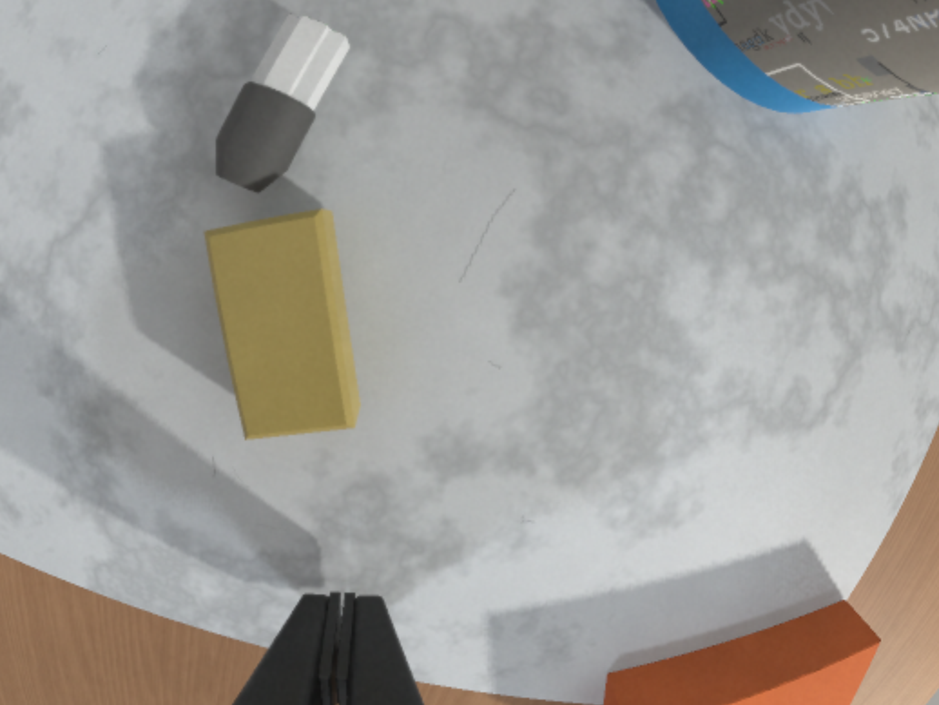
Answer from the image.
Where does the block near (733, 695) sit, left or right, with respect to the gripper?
Right
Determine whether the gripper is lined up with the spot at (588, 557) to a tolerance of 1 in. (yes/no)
No
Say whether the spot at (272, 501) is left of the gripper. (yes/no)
Yes
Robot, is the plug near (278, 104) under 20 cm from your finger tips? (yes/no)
Yes
